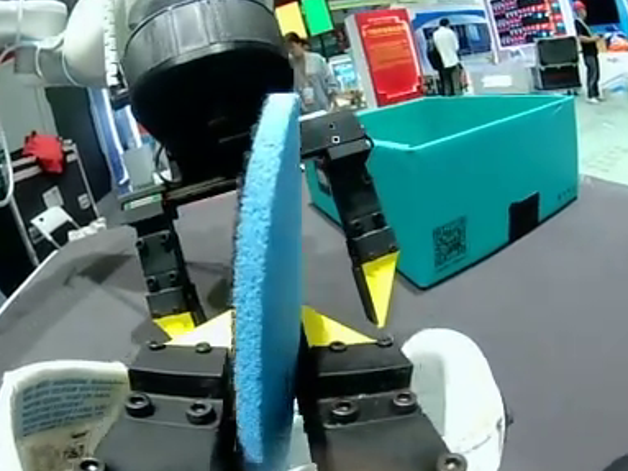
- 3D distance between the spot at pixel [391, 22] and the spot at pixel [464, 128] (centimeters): 778.0
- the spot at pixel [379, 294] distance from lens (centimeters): 17.0
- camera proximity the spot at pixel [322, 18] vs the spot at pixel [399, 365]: spot at pixel [399, 365]
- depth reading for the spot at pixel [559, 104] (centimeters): 32.8
